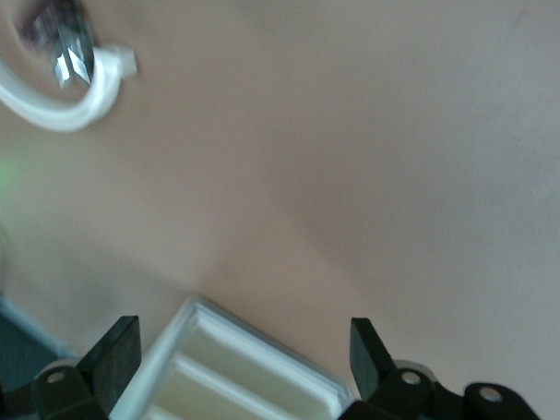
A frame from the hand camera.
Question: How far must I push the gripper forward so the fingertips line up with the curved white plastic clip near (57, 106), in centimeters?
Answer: Around 23.0 centimeters.

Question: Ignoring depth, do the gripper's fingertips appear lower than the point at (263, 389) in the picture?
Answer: No.

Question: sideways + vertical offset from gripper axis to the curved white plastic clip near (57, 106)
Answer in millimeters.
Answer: 216 millimeters to the left, 145 millimeters up.

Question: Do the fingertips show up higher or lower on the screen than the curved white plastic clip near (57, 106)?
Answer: Lower.

